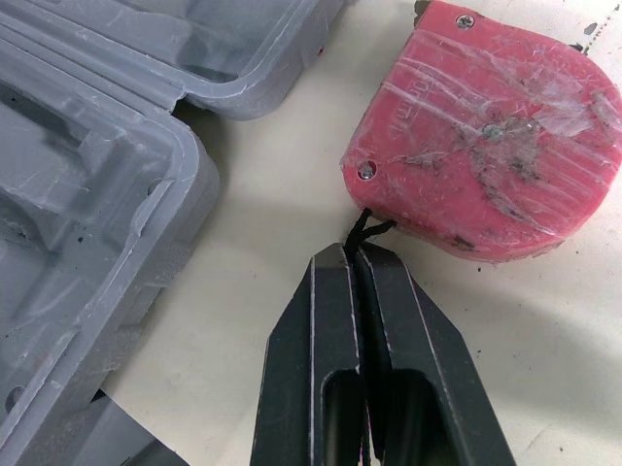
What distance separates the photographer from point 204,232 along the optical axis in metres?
0.11

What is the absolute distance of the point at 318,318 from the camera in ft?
0.21

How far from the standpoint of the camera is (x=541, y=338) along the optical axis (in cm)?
9.1

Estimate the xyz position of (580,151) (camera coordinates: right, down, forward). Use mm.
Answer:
(60, -18, 84)

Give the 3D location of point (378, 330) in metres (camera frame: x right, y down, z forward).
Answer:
(0.011, 0.017, 0.064)

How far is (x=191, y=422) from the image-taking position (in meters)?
0.10

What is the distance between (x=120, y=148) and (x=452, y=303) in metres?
0.11

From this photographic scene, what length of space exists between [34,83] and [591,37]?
170 millimetres

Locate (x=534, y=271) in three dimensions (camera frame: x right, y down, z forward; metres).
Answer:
(0.055, 0.010, 0.093)

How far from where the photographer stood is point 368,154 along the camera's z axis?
9.2 cm

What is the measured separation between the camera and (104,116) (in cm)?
11.6

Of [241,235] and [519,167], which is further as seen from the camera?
[241,235]

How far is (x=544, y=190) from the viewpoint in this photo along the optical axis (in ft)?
0.27

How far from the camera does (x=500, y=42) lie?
9.4 cm

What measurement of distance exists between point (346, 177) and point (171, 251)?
0.05 meters

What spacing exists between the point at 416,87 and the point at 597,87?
0.134 ft

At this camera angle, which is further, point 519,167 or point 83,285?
point 83,285

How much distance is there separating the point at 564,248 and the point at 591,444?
4.5cm

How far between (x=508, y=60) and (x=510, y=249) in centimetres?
4.7

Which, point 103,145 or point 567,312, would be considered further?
point 103,145

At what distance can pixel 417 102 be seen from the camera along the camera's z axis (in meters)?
0.09
